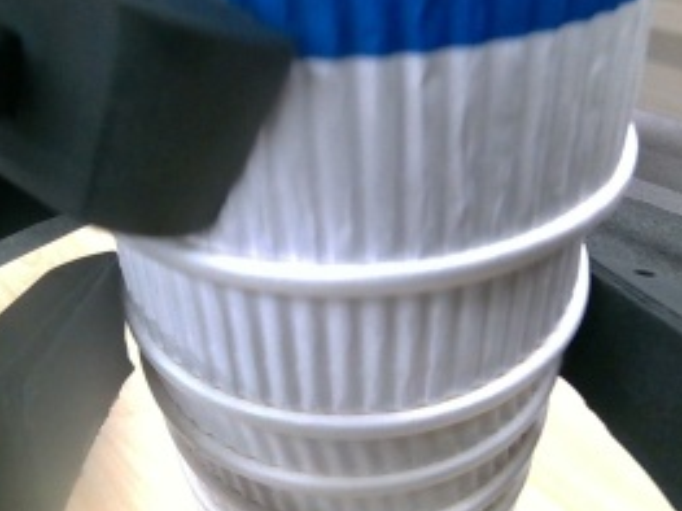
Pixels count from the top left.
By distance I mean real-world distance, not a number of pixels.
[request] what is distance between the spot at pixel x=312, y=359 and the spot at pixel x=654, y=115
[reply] about 170.9 cm
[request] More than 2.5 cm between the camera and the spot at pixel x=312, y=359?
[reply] yep
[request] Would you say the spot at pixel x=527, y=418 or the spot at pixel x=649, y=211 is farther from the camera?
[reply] the spot at pixel x=649, y=211
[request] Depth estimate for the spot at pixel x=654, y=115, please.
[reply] about 151.6 cm
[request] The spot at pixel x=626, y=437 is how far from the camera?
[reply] about 8.8 cm
